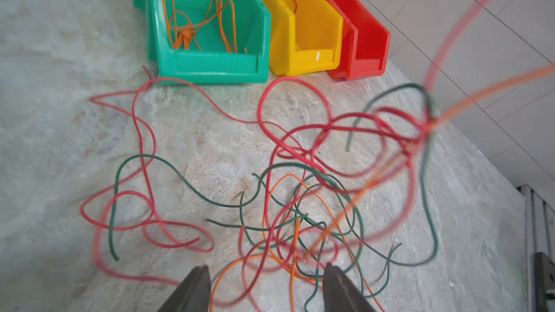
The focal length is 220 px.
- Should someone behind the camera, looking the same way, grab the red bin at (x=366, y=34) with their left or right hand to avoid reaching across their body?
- right
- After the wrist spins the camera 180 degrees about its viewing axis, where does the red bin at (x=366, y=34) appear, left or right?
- left
